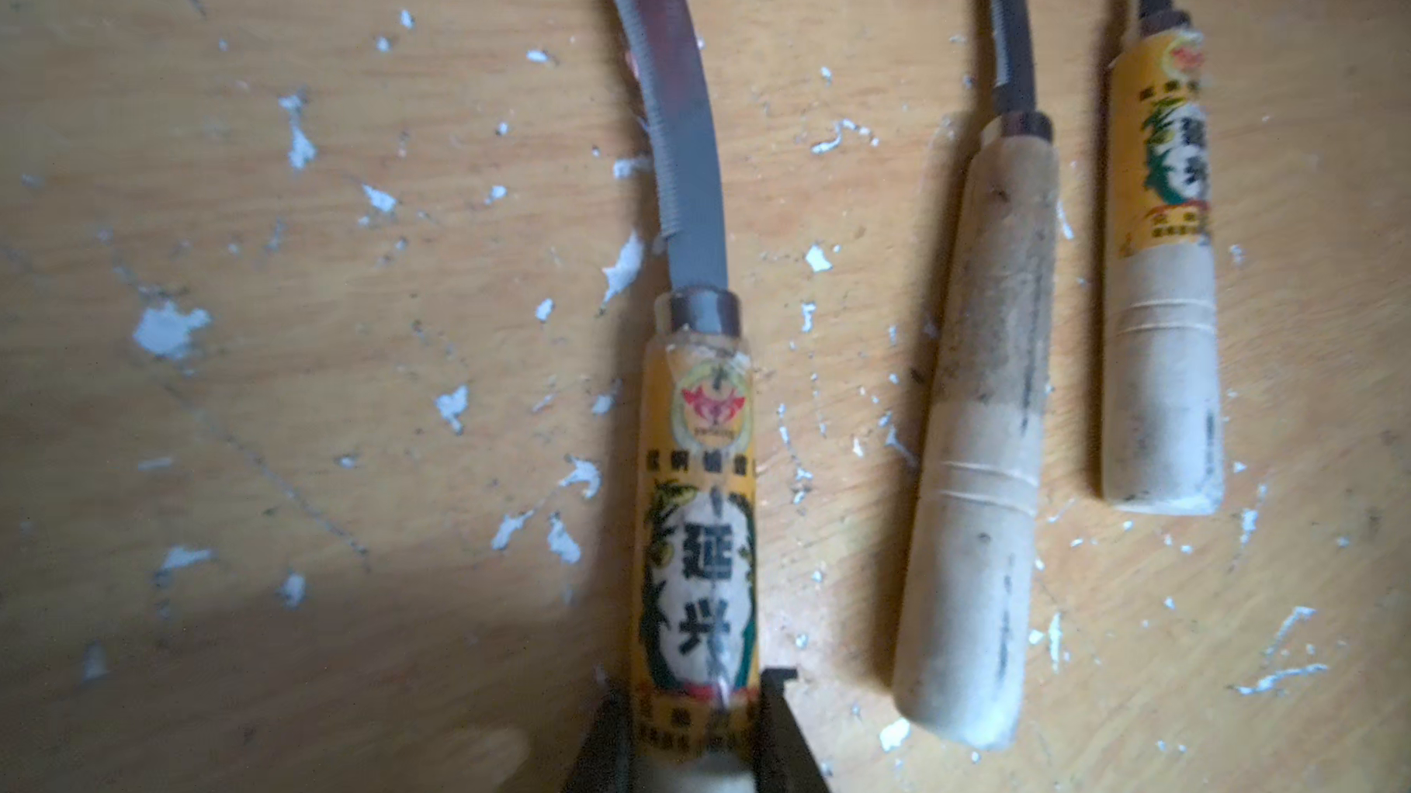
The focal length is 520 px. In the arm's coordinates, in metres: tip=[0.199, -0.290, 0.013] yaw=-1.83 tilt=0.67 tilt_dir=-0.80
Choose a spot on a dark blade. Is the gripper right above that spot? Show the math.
Dark blade: pixel (658, 25)
Going straight down, the gripper lands at: (685, 717)
Gap right in the picture ≈ -0.008 m
Gap up in the picture ≈ 0.118 m
Picture right, in the arm's axes = (cos(yaw), sin(yaw)) = (cos(-1.83), sin(-1.83)) = (-0.256, -0.967)
Picture up, in the arm's axes = (-sin(yaw), cos(yaw)) = (0.967, -0.256)
Move = gap right · picture right + gap up · picture up = -0.008 · (-0.256, -0.967) + 0.118 · (0.967, -0.256) = (0.116, -0.022) m
Target = tip + move = (0.199, -0.290) + (0.116, -0.022) = (0.315, -0.312) m
Length of the move = √(0.116² + (-0.022)²) = 0.118 m
Lined up (within 0.02 m)? 0.118 ≥ 0.02, so no
